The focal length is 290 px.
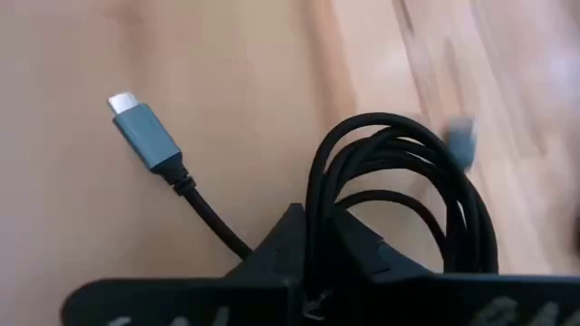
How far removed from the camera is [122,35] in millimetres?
124

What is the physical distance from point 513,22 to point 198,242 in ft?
0.892

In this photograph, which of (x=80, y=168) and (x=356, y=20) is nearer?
(x=80, y=168)

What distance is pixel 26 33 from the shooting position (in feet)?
0.367

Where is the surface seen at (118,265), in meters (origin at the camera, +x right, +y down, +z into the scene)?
(-0.060, 0.036, 0.103)

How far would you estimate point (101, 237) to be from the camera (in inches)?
4.06

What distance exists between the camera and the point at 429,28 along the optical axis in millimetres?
189

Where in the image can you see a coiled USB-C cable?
[398,189]

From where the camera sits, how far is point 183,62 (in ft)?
0.424

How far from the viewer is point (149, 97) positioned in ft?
0.396

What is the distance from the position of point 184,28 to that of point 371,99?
99mm

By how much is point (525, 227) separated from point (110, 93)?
22.9 centimetres

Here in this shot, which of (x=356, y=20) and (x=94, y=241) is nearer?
(x=94, y=241)

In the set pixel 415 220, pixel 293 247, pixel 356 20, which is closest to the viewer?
pixel 293 247

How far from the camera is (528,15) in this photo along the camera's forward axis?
0.231m

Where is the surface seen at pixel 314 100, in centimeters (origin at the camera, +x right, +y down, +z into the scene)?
(1.3, -3.2, 14.6)

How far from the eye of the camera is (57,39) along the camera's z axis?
0.115 m

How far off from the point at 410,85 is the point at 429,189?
6.2 centimetres
